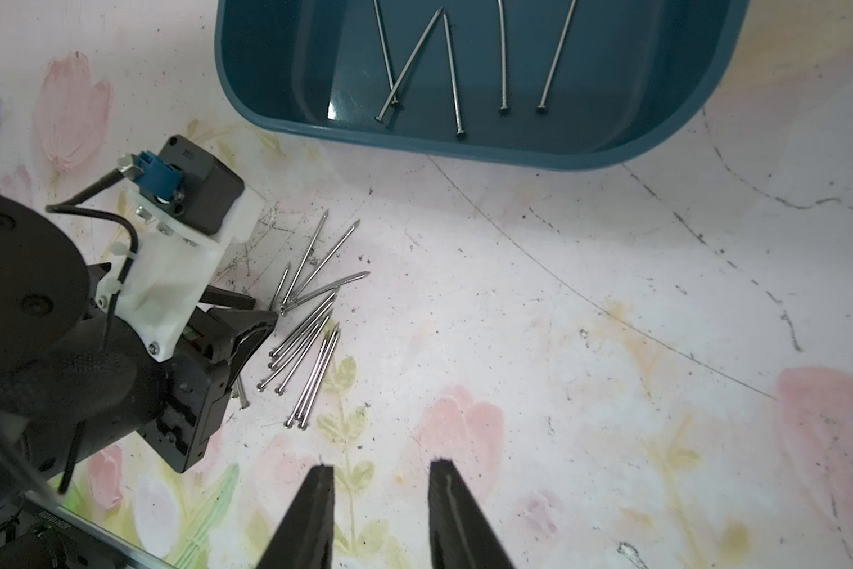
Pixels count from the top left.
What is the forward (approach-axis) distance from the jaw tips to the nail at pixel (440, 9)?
21.4 cm

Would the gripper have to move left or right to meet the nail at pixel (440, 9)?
right

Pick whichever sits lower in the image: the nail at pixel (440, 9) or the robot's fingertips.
the robot's fingertips

